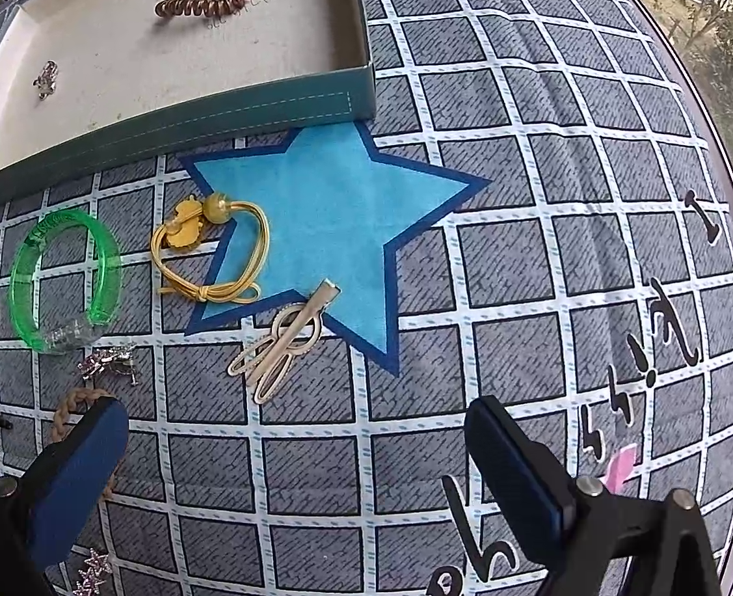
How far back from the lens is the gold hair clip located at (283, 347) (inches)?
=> Around 6.0 inches.
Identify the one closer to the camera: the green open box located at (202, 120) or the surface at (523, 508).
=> The surface at (523, 508), I think.
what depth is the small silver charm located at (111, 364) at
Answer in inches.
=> 6.1 inches from the camera.
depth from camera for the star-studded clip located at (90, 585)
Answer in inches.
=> I'd say 5.3 inches.
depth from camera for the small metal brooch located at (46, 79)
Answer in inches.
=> Approximately 7.0 inches.
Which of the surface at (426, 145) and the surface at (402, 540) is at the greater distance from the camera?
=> It's the surface at (426, 145).
